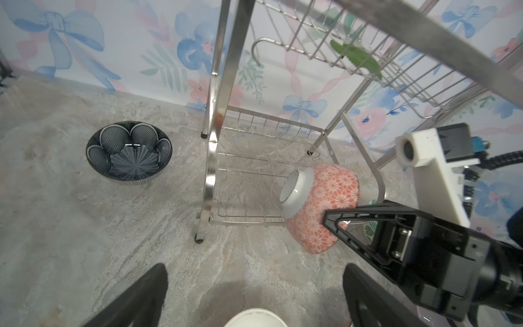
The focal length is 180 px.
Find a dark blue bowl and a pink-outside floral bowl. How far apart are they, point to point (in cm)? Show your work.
Dark blue bowl: pixel (128, 151), depth: about 33.1 cm
Pink-outside floral bowl: pixel (325, 198), depth: about 20.0 cm
Offset across the image: about 31.3 cm
Depth offset = 33.1 - 20.0 = 13.1 cm
Straight-line distance = sqrt(offset across the image^2 + depth offset^2) = sqrt(31.3^2 + 13.1^2) = 33.9 cm
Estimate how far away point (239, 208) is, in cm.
36.9
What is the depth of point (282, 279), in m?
0.322
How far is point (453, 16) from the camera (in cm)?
43.4
